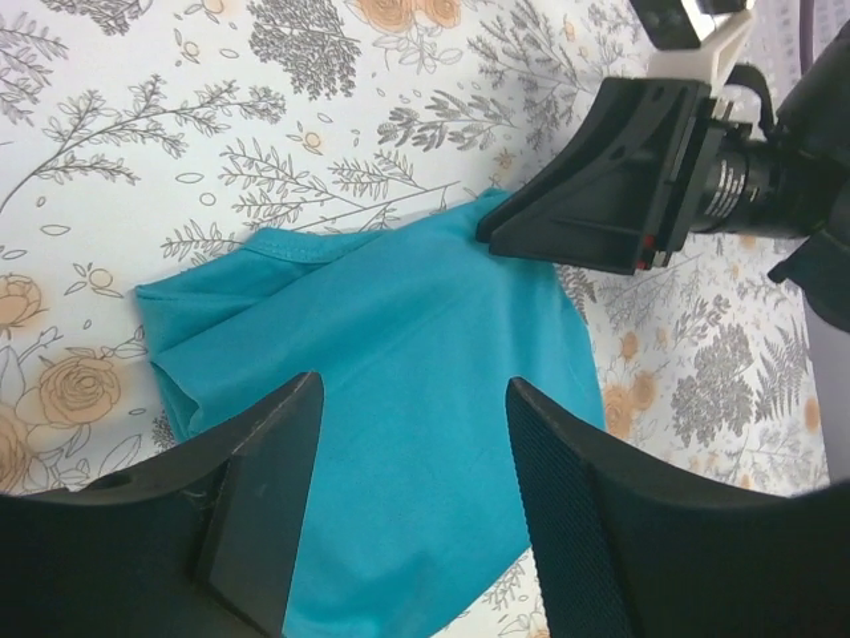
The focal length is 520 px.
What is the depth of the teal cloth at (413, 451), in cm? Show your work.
Physical size ≈ 19.6 cm
Edge pixels: (313, 236), (479, 593)
Size in pixels = sqrt((479 - 313)^2 + (593 - 236)^2) = 394 px
Distance from the camera = focal length * physical size / size in pixels = 520 * 19.6 / 394 = 25.9 cm
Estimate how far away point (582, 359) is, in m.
0.32
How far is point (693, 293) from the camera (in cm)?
45.3
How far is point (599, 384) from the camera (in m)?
0.34
